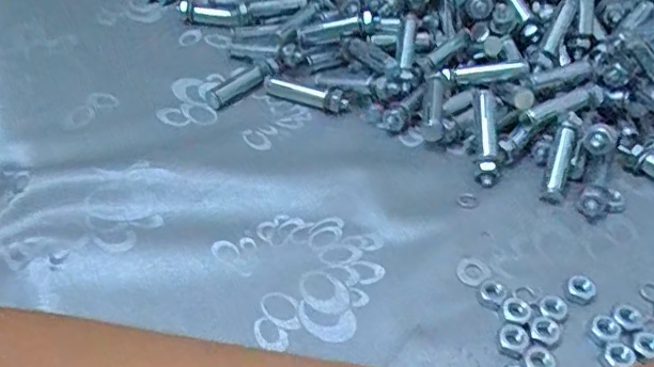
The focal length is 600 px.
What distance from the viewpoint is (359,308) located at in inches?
10.61

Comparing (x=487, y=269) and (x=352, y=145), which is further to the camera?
(x=352, y=145)

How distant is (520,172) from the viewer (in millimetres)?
333

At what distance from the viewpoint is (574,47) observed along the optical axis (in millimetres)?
370

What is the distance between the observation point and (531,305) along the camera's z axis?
0.888ft

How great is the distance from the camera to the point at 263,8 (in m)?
0.434

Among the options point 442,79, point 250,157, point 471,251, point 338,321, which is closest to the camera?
point 338,321

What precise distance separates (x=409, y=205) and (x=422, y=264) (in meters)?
0.038

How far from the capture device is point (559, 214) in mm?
317

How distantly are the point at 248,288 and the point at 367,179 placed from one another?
94 mm

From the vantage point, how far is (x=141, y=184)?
0.305 meters

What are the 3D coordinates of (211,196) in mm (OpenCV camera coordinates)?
(-59, 7, 304)

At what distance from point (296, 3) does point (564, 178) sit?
0.222 meters

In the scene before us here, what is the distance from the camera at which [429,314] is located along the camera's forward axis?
27.0cm

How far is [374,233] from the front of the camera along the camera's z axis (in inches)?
11.83

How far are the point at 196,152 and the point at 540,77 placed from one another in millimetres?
207

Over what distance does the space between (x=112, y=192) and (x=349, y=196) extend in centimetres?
12.2

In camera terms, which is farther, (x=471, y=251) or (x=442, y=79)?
(x=442, y=79)

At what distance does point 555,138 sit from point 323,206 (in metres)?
0.137

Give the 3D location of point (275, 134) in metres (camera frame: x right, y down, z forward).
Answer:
(-0.030, -0.028, 0.349)

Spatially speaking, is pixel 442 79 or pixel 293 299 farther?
pixel 442 79

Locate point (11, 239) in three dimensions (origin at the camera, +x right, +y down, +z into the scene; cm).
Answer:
(-15.3, 2.7, 28.9)

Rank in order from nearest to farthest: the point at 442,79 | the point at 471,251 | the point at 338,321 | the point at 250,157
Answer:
the point at 338,321
the point at 471,251
the point at 250,157
the point at 442,79
